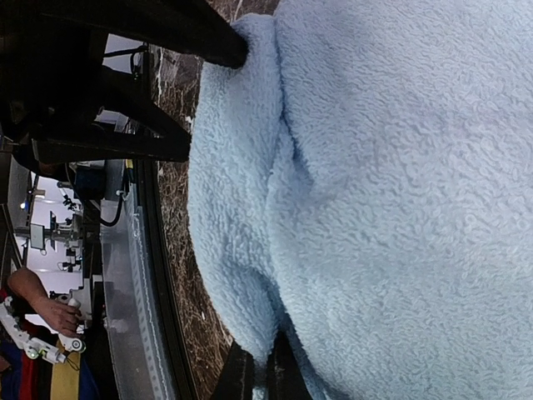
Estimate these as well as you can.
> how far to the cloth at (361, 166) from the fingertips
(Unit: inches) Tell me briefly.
Around 2.8 inches to the cloth at (361, 166).
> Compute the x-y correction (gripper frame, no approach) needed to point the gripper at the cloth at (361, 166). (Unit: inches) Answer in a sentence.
Move the gripper 1.1 inches right and 2.5 inches up.
